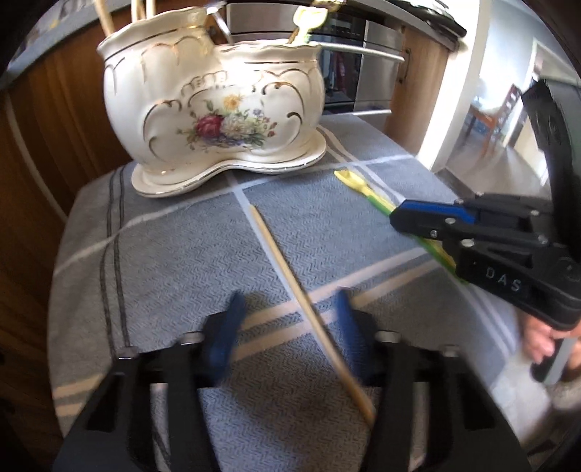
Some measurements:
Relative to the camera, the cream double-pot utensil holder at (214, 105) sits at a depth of 123 millimetres.
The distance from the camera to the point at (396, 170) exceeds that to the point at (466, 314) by 97 millimetres.
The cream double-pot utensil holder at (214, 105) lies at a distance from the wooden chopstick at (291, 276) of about 123 millimetres.
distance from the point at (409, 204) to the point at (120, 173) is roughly 298 millimetres
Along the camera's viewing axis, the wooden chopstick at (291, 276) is 139 millimetres out.
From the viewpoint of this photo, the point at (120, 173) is 199 millimetres away.
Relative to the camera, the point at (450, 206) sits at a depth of 125 millimetres.
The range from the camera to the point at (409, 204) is 146 millimetres.
